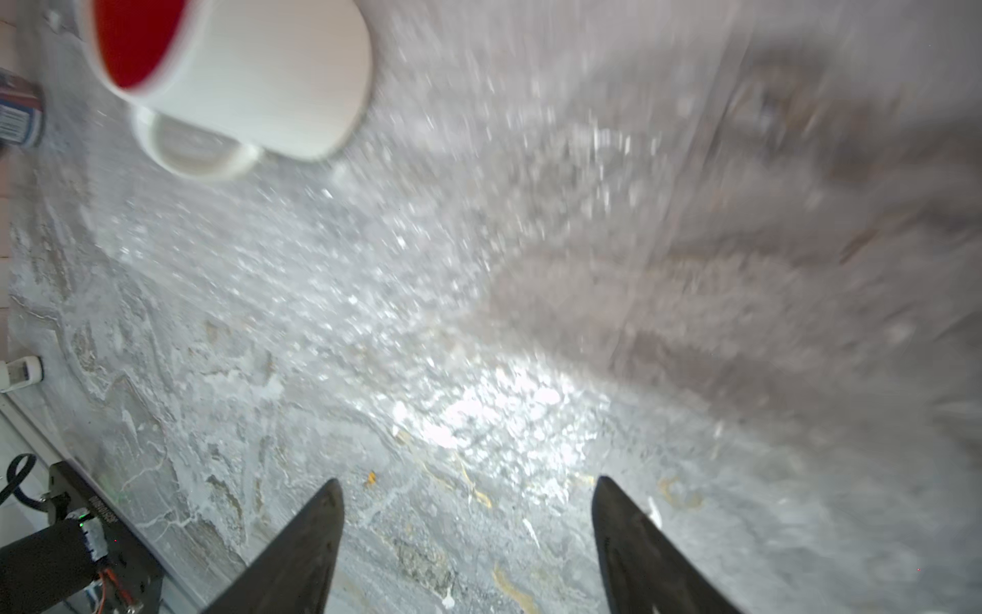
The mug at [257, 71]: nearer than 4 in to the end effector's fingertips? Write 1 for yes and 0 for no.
0

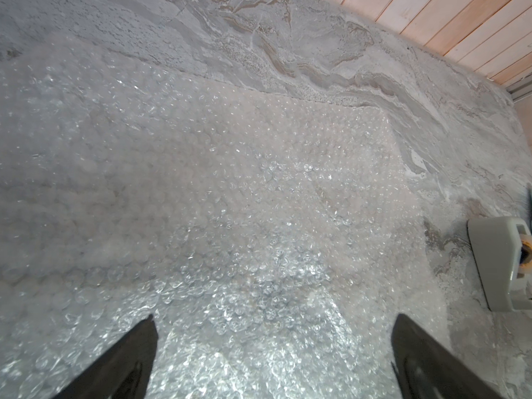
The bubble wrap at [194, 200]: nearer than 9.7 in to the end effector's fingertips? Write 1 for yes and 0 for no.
1

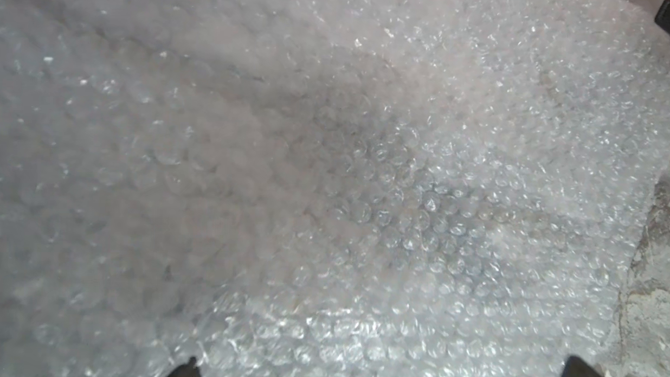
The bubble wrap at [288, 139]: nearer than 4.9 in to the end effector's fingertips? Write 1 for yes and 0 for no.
1

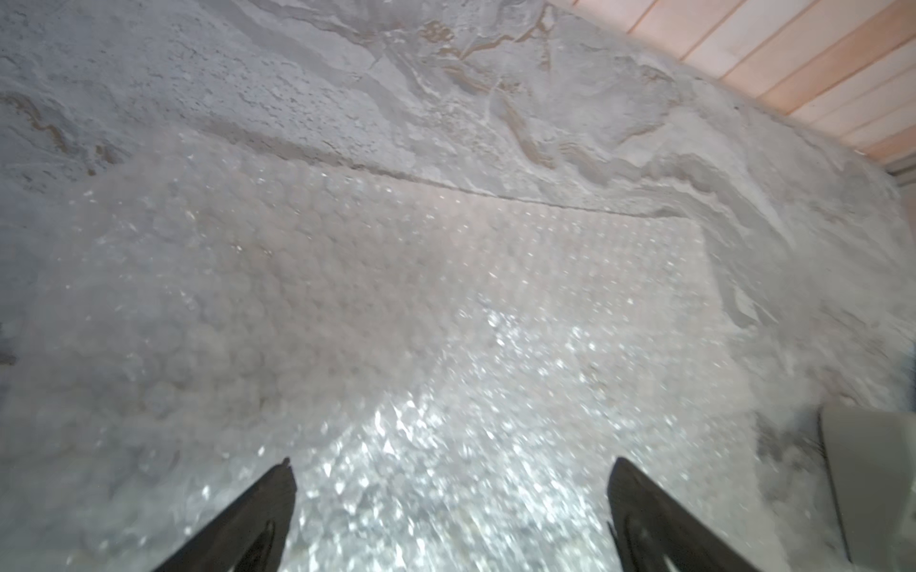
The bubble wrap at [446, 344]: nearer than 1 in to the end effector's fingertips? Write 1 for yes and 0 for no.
0

